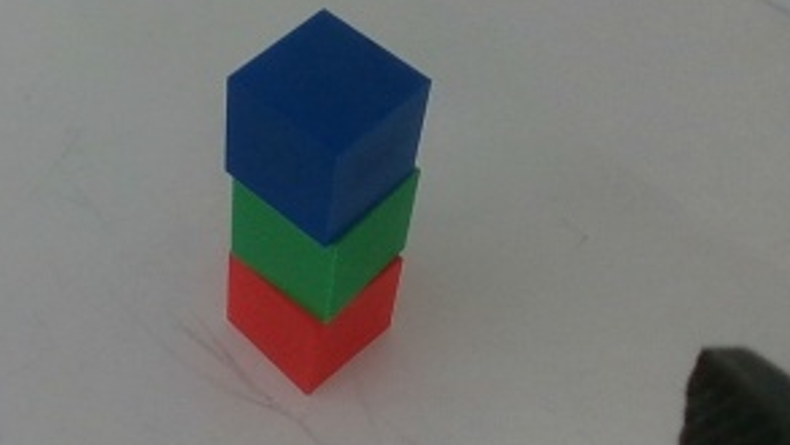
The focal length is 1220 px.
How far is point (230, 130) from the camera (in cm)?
42.6
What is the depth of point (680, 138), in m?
0.605
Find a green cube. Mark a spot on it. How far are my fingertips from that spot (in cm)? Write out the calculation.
Where the fingertips would meet: pixel (346, 427), depth ≈ 11.9 cm
Green cube: pixel (322, 273), depth ≈ 44.2 cm
Ahead = object depth - fingertip depth = 44.2 - 11.9 = 32.3 cm
Right of the fingertips ≈ 0.9 cm
Down from the fingertips ≈ 3.1 cm
Straight-line distance = sqrt(ahead^2 + right^2 + down^2) = sqrt(32.3^2 + 0.9^2 + 3.1^2) = 32.5 cm
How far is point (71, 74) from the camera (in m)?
0.613
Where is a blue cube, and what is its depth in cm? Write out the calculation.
Location: (327, 98)
Opposite edges: (264, 198), (379, 47)
Size in pixels = sqrt((379 - 264)^2 + (198 - 47)^2) = 190 px
Actual size ≈ 6.7 cm
Distance = focal length * actual size / size in pixels = 1220 * 6.7 / 190 = 43.0 cm
